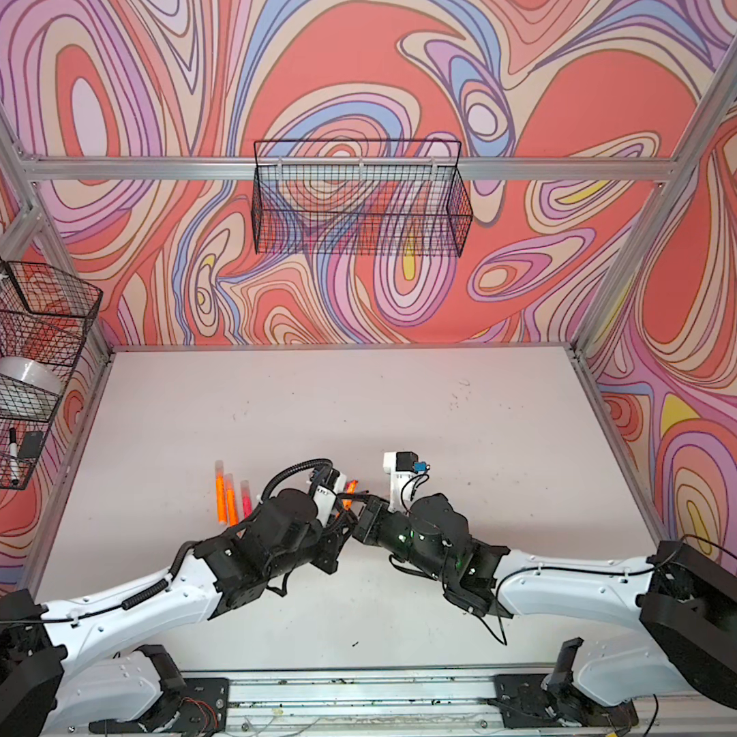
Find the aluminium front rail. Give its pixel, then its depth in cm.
(401, 702), 75.9 cm
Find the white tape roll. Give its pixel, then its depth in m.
(28, 376), 0.743 m
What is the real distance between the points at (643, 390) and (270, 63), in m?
0.955
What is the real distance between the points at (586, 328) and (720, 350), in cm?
40.9
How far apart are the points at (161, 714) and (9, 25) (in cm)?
102.0
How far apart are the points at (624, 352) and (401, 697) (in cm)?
87.0
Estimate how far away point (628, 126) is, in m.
0.908
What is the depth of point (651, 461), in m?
1.033
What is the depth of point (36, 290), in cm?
98.0
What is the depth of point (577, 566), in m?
0.541
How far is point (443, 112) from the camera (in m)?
0.887
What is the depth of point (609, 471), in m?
1.030
